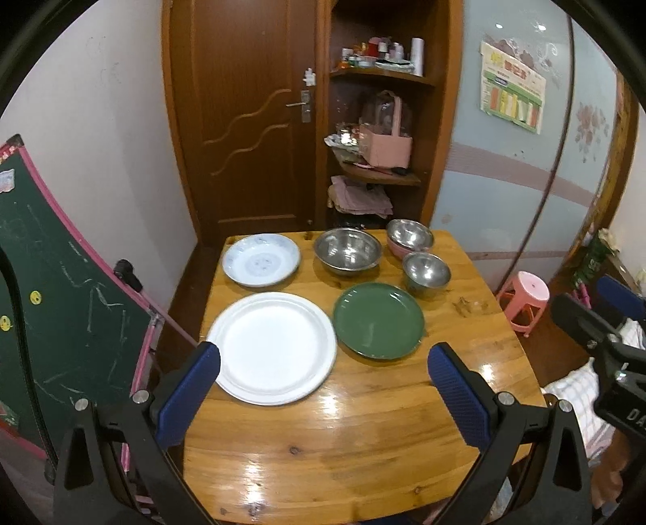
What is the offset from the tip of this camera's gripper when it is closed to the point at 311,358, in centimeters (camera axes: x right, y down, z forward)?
(-1.6, 10.6, 27.3)

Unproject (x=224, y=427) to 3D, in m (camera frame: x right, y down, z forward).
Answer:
(-0.150, 0.236, 0.311)

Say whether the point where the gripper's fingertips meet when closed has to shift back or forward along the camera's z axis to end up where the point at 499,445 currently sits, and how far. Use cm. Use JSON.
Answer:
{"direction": "back", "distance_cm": 8.8}

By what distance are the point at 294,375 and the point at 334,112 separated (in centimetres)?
130.5

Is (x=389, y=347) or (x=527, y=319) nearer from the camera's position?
(x=389, y=347)

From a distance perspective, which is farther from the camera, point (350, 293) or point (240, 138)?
point (240, 138)

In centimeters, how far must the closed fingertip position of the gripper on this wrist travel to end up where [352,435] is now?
27.6

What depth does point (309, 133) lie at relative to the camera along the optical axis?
4.078 ft

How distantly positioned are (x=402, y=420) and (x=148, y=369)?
1.107 meters

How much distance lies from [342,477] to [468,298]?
46.0cm

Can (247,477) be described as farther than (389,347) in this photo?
No

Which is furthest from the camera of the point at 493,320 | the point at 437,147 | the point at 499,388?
the point at 437,147

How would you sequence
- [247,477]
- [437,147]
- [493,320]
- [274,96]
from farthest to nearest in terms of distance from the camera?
[274,96] > [437,147] > [493,320] > [247,477]

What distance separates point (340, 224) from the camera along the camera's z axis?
50.61 inches

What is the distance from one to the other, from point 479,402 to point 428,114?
3.143 feet

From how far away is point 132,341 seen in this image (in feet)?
1.616

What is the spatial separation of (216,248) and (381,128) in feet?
4.472

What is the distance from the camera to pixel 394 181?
2.917 ft

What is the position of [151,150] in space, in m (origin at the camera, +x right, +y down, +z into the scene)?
(-0.863, -0.630, 0.925)

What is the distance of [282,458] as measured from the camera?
282 mm

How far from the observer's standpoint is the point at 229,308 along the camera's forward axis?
1.507 ft

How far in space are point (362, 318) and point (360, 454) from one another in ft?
0.814

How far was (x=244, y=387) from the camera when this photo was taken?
35.2 cm

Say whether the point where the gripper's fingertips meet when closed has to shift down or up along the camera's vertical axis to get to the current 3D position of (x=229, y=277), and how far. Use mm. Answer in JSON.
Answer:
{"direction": "up", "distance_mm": 28}

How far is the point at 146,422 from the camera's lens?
5.2 cm

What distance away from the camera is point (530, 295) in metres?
0.987

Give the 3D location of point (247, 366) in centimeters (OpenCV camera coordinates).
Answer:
(-12.5, 15.7, 38.8)
